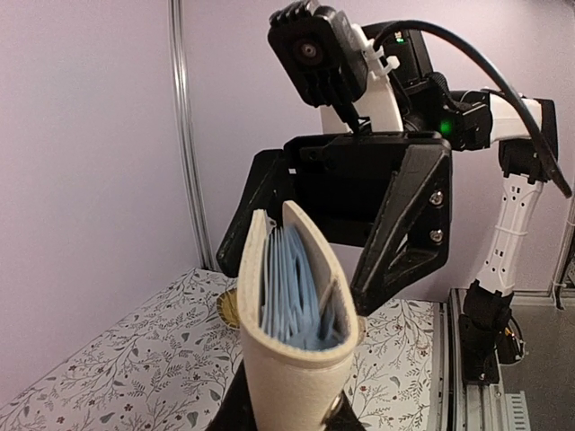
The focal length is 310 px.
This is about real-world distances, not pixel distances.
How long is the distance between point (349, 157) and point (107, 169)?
64.6 centimetres

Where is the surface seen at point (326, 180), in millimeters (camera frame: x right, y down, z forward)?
(25, -19, 180)

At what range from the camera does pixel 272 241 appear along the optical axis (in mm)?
84

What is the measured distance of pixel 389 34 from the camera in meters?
0.18

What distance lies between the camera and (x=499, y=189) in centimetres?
56.6

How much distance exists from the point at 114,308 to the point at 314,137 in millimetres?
699

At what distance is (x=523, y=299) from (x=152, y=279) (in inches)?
38.08

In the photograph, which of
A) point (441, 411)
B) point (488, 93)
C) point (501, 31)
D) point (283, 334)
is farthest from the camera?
point (501, 31)

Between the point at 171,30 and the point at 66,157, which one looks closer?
the point at 66,157

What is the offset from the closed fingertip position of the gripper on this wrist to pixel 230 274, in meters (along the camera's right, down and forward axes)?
(-0.026, -0.022, 0.048)

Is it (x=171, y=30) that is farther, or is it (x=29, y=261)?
(x=171, y=30)

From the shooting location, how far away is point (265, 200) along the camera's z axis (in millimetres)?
163

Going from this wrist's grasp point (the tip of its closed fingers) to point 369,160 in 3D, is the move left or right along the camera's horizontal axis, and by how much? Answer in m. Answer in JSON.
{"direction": "right", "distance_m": 0.044}

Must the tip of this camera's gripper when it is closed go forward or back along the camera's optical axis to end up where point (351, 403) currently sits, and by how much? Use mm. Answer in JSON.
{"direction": "back", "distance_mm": 31}

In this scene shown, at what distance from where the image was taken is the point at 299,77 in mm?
149

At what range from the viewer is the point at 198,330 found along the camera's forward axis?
62.9 cm

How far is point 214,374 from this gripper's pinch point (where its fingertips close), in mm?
497

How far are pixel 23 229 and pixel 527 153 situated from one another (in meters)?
0.87

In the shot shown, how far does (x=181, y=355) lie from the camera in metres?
0.55

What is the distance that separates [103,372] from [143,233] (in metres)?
0.37

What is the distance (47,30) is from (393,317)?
962 millimetres

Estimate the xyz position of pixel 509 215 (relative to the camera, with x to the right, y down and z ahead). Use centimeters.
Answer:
(35.2, 0.7, 39.0)

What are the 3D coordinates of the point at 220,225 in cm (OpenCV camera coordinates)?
(-19.4, 4.4, 91.5)

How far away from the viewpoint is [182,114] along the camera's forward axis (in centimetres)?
82.3

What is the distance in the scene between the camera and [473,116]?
21.9cm

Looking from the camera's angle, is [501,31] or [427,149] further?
[501,31]

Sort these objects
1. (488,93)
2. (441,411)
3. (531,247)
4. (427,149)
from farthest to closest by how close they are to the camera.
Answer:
(531,247)
(441,411)
(488,93)
(427,149)
